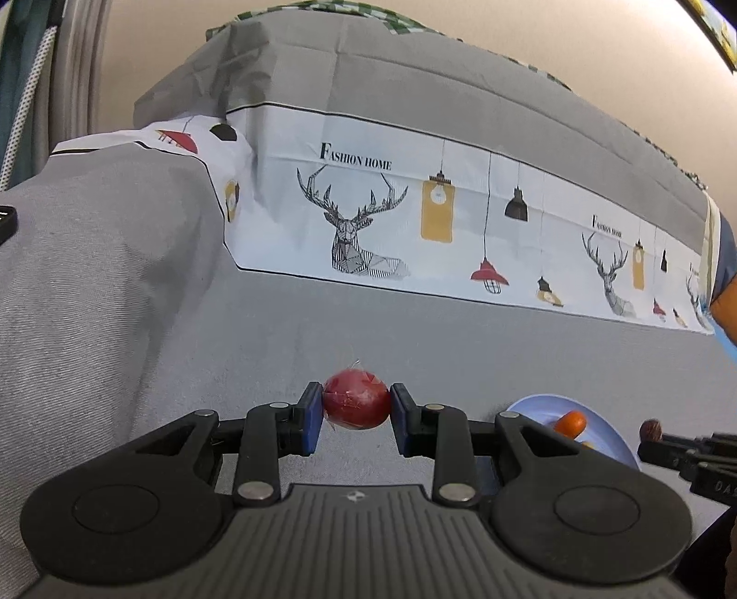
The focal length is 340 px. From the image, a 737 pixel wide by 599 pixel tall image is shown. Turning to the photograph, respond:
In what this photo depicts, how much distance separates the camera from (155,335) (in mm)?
253

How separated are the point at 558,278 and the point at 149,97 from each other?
92.6 cm

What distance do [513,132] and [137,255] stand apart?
2.220ft

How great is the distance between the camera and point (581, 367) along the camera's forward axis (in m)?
0.439

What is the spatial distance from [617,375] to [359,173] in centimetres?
55.7

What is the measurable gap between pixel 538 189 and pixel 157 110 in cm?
79.8

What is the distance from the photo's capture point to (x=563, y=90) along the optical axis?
0.568 metres

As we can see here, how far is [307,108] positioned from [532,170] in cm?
45.8

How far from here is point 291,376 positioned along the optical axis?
0.323 meters

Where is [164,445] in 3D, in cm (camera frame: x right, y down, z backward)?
(-5.2, 3.6, -7.5)

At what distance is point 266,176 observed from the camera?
0.527 meters

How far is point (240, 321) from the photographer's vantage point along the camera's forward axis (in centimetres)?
36.6

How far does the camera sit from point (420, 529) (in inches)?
1.98

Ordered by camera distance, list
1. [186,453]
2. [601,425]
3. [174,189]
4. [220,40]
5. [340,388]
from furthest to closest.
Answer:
[220,40], [601,425], [174,189], [340,388], [186,453]

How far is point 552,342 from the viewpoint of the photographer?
47.6 centimetres

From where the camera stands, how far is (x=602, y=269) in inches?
26.15

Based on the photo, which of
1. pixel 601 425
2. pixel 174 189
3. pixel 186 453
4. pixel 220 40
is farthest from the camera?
pixel 220 40

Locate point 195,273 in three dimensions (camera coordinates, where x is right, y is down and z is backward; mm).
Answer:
(-180, -39, -344)

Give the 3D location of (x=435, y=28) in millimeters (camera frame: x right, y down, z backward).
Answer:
(181, -663, -596)

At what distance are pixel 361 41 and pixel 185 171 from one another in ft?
1.403

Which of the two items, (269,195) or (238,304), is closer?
(238,304)

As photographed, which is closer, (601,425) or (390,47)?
(601,425)
